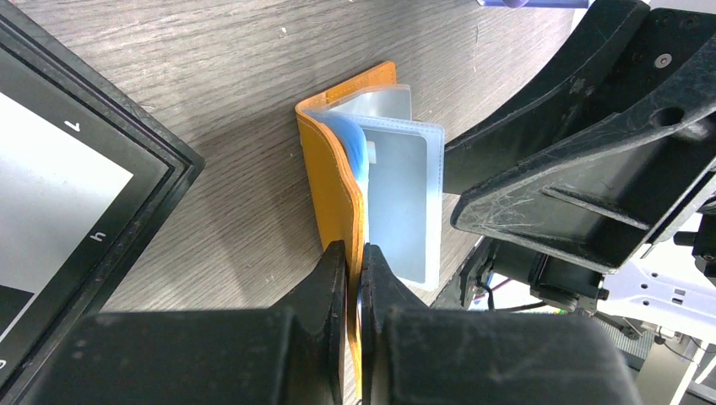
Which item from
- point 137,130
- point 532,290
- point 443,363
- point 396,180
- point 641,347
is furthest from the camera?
point 641,347

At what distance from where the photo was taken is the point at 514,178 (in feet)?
0.43

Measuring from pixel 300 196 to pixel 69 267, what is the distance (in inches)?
4.07

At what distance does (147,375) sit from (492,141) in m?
0.16

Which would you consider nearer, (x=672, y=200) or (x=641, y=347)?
(x=672, y=200)

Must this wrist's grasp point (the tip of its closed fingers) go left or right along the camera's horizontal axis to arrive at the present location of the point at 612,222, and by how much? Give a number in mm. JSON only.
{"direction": "right", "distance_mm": 112}

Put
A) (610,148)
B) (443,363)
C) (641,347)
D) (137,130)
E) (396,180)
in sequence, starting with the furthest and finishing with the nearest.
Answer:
(641,347) → (396,180) → (610,148) → (137,130) → (443,363)

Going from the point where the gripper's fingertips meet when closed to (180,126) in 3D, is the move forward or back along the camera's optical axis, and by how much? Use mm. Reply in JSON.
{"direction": "back", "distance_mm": 25}

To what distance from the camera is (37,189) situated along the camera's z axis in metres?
0.08

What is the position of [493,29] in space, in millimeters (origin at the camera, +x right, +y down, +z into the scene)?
(119, -153, 318)

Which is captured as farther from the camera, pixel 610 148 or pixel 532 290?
pixel 532 290

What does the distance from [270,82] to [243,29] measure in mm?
22

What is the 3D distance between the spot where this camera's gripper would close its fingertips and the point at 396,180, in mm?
35

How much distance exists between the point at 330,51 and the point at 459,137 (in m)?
0.07

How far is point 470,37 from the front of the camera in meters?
0.29

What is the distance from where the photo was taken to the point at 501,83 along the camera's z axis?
377 mm

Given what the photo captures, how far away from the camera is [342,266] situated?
11.6 centimetres

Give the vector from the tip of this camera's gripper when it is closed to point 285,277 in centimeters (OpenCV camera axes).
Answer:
(-3.5, 2.1, 4.4)

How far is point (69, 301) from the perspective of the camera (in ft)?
0.31

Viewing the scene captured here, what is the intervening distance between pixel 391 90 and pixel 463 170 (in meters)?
0.08

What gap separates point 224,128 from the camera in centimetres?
13.8

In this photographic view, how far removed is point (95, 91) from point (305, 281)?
6.8cm

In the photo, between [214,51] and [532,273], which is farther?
[532,273]

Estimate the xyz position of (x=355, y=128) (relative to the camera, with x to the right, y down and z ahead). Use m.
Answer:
(-0.001, -0.029, 0.142)

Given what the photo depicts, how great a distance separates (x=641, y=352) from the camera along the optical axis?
954 millimetres

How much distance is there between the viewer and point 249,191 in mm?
157

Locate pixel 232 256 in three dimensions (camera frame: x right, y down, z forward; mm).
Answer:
(-55, 23, 160)
